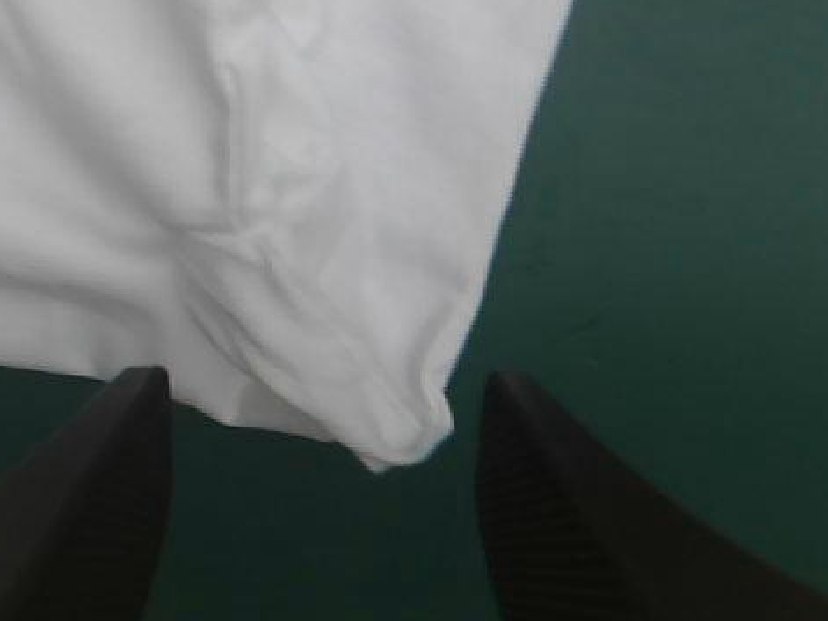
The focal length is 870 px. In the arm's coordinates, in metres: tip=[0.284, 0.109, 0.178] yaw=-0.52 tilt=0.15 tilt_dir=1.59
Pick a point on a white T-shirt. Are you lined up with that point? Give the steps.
White T-shirt: at (173, 95)
Going straight down, the gripper lands at: (349, 247)
Gap right in the picture ≈ -0.044 m
Gap up in the picture ≈ 0.036 m
Picture right, in the arm's axes = (cos(yaw), sin(yaw)) = (cos(-0.52), sin(-0.52)) = (0.868, -0.497)
Picture up, in the arm's axes = (-sin(yaw), cos(yaw)) = (0.497, 0.868)
Move = gap right × picture right + gap up × picture up = -0.044 × (0.868, -0.497) + 0.036 × (0.497, 0.868) = (-0.020, 0.053) m
New position = tip + move = (0.284, 0.109) + (-0.020, 0.053) = (0.264, 0.162) m
Length of the move = √((-0.020)² + 0.053²) = 0.057 m
Lined up (within 0.02 m)? 0.057 ≥ 0.02, so no
